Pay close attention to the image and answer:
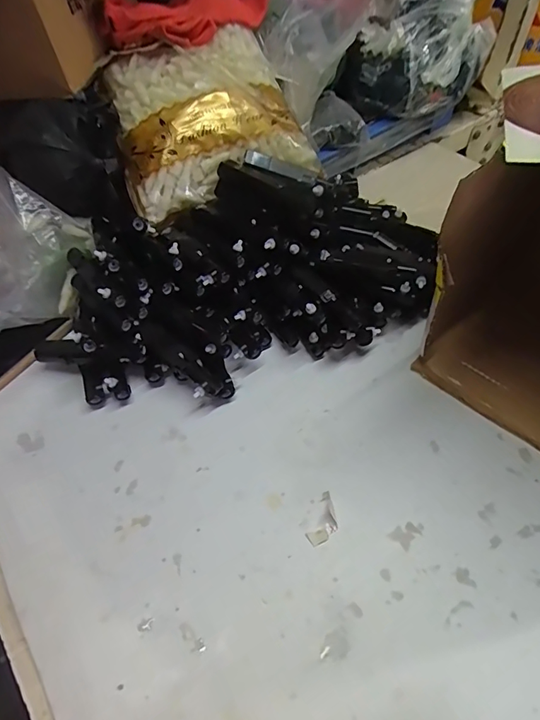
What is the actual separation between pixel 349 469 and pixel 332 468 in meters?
0.015

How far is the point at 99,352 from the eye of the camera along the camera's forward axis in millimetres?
450

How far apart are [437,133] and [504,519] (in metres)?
0.659

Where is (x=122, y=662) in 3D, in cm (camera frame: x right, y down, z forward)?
(-10.5, 21.5, 32.0)

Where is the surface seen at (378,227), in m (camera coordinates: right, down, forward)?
(0.132, -0.161, 0.544)

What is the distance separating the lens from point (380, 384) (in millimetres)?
461

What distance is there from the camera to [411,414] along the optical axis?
17.26 inches

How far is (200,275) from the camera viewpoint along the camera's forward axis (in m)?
0.454

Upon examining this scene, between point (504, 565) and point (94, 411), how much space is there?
0.391 metres

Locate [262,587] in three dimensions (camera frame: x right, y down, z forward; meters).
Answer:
(-0.006, 0.178, 0.350)

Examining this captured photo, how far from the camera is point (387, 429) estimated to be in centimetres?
42.9

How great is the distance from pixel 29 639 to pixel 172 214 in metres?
0.419

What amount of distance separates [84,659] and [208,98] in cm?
53.6

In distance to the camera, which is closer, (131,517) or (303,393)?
(131,517)

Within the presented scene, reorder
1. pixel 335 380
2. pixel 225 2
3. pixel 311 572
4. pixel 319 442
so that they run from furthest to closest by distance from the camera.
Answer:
pixel 225 2, pixel 335 380, pixel 319 442, pixel 311 572

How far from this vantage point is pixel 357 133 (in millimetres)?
609

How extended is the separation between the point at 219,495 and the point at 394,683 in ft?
0.614

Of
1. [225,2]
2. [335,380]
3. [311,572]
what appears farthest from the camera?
[225,2]

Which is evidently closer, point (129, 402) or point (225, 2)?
point (129, 402)

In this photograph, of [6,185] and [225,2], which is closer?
[6,185]

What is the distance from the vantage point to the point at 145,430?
1.432ft

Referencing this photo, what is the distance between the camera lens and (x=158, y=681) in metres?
0.314

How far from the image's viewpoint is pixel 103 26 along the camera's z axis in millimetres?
518
